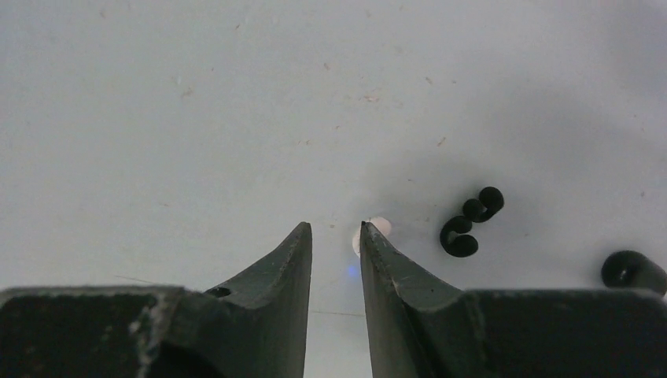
Tell me how far it is between pixel <346, 347> and pixel <598, 24>.
A) 428mm
B) 276mm
B) 276mm
What's the depth of pixel <91, 37> in this frame?
A) 72mm
B) 276mm
C) 141mm
D) 37mm
C) 141mm
What's the depth to pixel <606, 253>?
A) 286mm
B) 544mm
A) 286mm
Estimate depth: pixel <598, 24>.
A) 124mm
B) 229mm
B) 229mm
For this image, determine the depth of pixel <105, 147>.
A) 104mm
B) 151mm
B) 151mm
what depth is pixel <203, 267> at
A) 40mm
B) 108mm
C) 66mm
D) 177mm
D) 177mm
